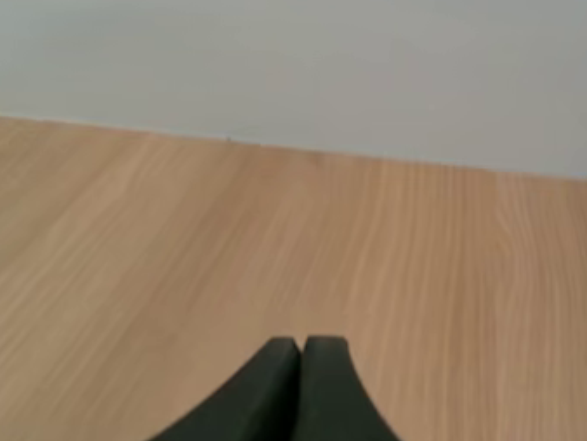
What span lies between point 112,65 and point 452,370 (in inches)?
13.50

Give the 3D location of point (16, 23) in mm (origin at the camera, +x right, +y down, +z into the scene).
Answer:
(-202, -146, 515)

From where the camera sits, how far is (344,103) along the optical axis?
484mm

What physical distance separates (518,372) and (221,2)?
311mm

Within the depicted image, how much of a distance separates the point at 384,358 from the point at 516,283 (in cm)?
9.8

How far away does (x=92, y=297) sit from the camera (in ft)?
1.215

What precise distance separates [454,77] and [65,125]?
1.001 feet

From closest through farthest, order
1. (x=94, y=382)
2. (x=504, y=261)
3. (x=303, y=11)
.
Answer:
(x=94, y=382)
(x=504, y=261)
(x=303, y=11)

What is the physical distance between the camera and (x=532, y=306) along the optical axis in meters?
0.354

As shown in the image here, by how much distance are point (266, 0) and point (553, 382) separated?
0.304 m

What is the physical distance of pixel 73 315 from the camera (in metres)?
0.359

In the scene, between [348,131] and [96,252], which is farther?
[348,131]

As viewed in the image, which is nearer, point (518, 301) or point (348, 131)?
point (518, 301)

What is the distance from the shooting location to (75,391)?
0.316 m

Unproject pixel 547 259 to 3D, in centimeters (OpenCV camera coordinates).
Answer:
(15.2, 2.4, 38.9)

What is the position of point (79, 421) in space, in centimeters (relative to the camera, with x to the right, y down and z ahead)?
(-8.9, 8.4, 30.1)

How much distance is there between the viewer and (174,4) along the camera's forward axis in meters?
0.475

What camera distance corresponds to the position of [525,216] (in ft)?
1.412

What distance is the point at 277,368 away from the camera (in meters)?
0.104

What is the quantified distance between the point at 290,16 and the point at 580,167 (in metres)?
0.233

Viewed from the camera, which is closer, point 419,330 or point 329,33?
point 419,330

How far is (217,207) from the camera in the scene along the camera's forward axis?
445 mm

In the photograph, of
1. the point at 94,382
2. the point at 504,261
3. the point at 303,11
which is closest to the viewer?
the point at 94,382
